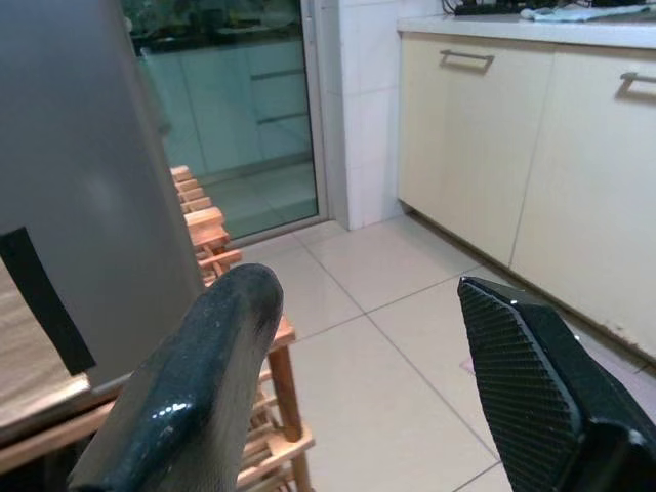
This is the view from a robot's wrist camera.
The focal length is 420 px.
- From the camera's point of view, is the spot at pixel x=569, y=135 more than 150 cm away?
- No
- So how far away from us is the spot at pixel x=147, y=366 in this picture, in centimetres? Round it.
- 6 cm
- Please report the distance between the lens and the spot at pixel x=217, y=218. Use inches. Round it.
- 23 in
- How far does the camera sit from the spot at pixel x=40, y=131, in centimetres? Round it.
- 23 cm
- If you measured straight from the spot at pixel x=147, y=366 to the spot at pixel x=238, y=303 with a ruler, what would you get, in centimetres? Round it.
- 2 cm
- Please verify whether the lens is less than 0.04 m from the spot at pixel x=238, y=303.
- No
